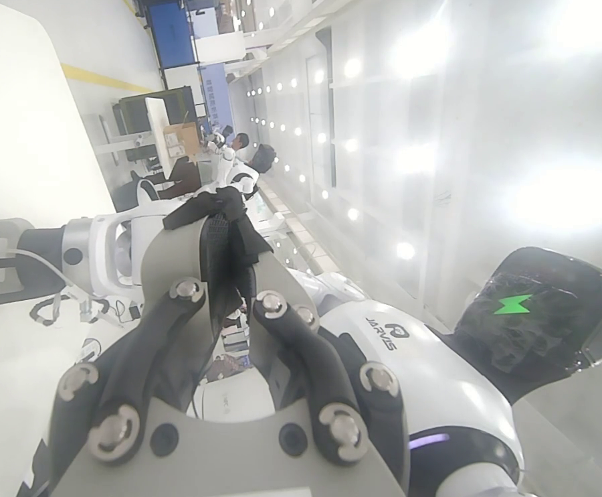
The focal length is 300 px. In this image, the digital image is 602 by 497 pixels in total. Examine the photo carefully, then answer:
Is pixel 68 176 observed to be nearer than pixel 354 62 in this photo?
Yes

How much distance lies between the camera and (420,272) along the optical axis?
5.463m

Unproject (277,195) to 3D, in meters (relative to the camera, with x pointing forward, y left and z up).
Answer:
(7.329, 0.651, 1.330)

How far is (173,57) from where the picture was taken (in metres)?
4.960

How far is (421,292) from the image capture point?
18.174ft

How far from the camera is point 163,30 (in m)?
4.651

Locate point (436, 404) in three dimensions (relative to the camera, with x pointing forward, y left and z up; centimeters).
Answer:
(46.3, -16.8, -20.3)

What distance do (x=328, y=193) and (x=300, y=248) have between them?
138.2cm

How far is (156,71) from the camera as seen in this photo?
4923mm

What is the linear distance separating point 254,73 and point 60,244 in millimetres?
7141

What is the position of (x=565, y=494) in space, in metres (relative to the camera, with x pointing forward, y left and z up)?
(4.034, -2.640, -2.535)

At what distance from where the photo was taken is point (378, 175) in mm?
5684

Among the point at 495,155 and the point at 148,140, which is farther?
the point at 495,155

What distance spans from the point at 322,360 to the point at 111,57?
157.08 inches

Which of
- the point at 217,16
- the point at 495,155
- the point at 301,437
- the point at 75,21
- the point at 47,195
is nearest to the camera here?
the point at 301,437

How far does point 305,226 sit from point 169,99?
471.2 cm

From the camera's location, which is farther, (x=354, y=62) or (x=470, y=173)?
(x=354, y=62)

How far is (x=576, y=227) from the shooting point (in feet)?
12.780

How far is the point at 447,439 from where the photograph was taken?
0.445 metres

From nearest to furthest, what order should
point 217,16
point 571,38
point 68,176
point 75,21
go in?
point 68,176 → point 75,21 → point 571,38 → point 217,16

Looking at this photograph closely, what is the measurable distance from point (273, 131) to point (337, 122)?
58.62 inches

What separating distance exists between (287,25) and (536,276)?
6972 millimetres

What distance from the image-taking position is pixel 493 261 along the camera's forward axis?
4.551 metres
